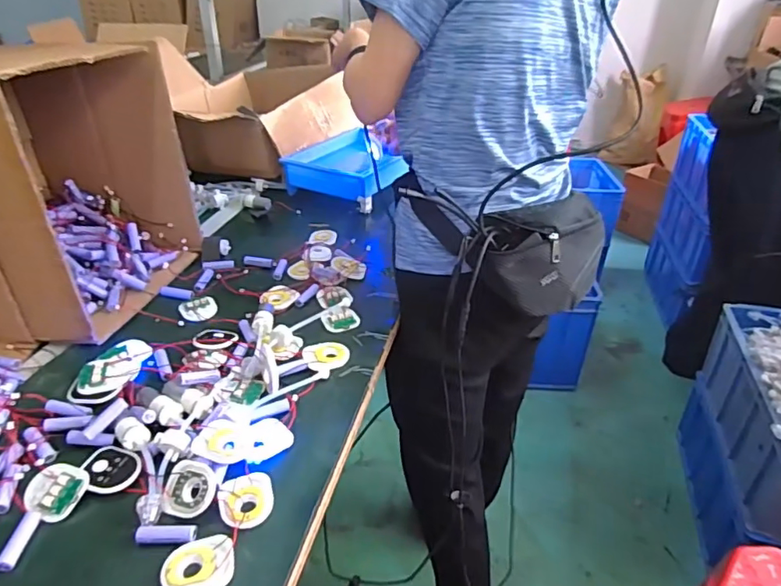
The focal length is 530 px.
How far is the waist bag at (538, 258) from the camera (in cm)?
72.6
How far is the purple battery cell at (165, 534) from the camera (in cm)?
48.0
